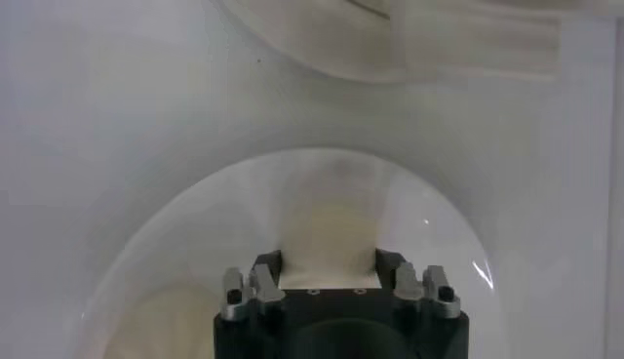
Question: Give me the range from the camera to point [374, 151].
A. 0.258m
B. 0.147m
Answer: A

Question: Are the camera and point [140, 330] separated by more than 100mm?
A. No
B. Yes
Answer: B

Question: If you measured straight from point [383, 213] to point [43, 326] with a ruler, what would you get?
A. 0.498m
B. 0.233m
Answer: B

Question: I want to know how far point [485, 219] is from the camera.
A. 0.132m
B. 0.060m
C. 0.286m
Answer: C

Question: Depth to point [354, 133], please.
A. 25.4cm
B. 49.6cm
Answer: A

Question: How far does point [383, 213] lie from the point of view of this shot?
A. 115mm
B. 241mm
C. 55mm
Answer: B

